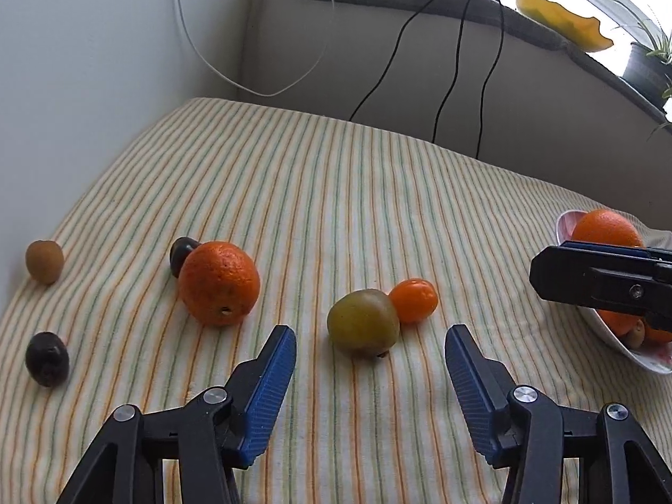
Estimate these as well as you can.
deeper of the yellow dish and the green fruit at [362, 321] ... the yellow dish
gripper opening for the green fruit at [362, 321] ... 3.3 cm
